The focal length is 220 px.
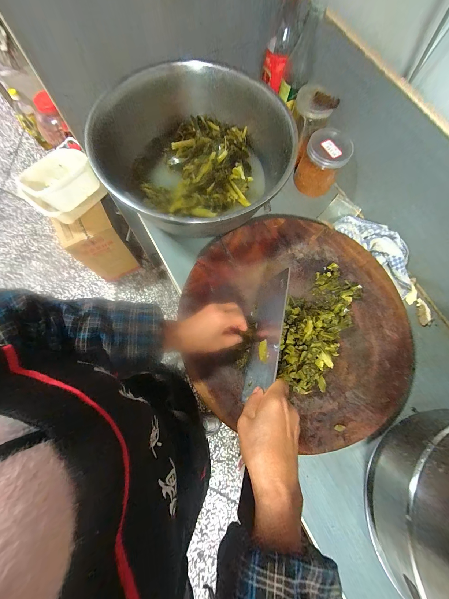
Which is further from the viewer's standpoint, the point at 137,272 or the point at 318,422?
the point at 137,272

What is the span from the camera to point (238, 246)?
1.516ft

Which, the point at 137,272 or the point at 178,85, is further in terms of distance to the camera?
the point at 137,272

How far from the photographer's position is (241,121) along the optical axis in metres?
0.54

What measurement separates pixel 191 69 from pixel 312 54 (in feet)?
0.76

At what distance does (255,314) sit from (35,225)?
4.334 ft

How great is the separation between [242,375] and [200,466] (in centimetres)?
21.5

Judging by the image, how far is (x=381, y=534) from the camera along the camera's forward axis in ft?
1.15

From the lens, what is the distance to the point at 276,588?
0.547 ft

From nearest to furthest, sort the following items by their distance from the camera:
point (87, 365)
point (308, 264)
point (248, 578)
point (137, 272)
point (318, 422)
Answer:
point (248, 578) → point (87, 365) → point (318, 422) → point (308, 264) → point (137, 272)

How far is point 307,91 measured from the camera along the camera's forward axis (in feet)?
1.50

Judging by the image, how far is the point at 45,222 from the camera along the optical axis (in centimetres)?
117.4

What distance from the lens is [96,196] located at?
2.757 feet

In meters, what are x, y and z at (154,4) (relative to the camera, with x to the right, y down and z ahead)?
(-0.147, -0.616, 0.469)

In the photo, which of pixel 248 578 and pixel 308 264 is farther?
pixel 308 264

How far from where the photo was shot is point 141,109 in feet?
1.65

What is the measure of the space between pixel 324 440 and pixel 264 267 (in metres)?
0.32

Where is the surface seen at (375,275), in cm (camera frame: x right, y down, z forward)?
(30.1, -4.8, 44.9)

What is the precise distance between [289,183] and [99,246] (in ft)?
2.50

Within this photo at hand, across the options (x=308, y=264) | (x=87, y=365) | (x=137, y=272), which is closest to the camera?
(x=87, y=365)

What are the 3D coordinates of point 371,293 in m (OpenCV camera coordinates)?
(0.289, -0.012, 0.441)

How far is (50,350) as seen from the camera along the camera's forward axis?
0.804 feet

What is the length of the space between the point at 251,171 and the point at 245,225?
0.15m
